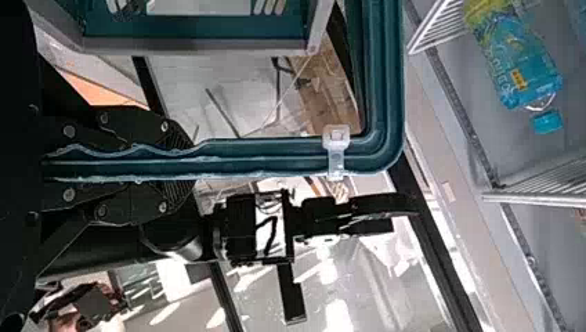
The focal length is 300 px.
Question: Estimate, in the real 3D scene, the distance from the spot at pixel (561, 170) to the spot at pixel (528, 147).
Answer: 6.4cm

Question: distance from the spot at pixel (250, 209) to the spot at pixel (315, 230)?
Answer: 9.9cm

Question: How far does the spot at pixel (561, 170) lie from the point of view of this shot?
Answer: 46.8cm

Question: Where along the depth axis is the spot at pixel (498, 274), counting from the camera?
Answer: 50.2cm

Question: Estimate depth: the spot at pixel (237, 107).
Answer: 71.3cm

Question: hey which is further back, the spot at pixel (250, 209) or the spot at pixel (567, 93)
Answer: The spot at pixel (567, 93)

